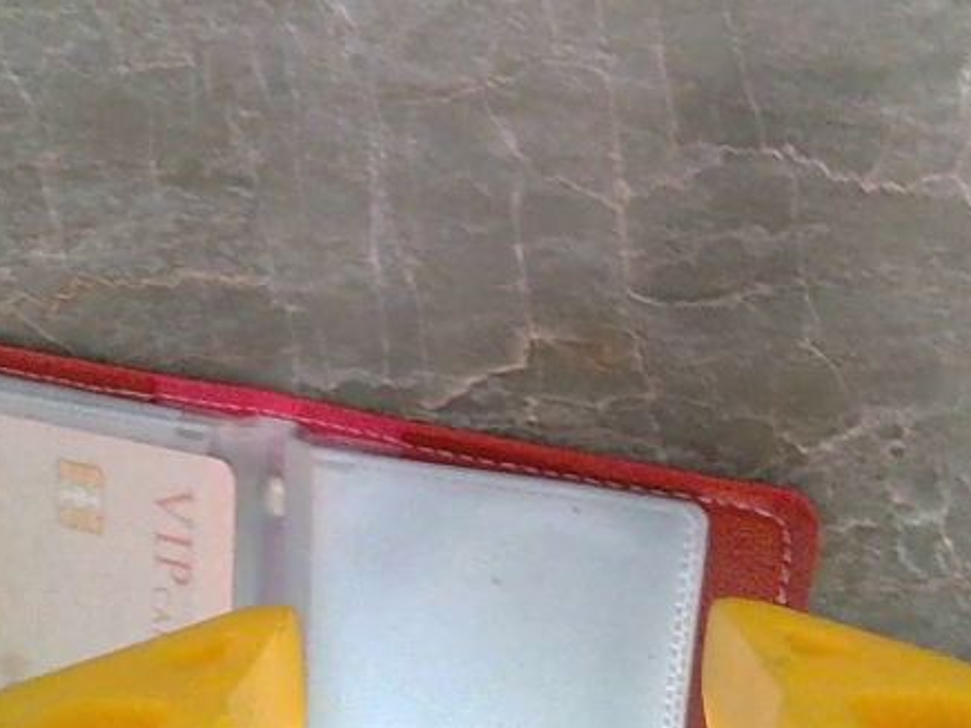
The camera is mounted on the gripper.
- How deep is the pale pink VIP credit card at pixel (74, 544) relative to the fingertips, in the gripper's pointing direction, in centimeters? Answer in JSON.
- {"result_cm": 5.0}
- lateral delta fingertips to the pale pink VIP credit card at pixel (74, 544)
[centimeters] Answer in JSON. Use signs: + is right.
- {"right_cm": -7.4}
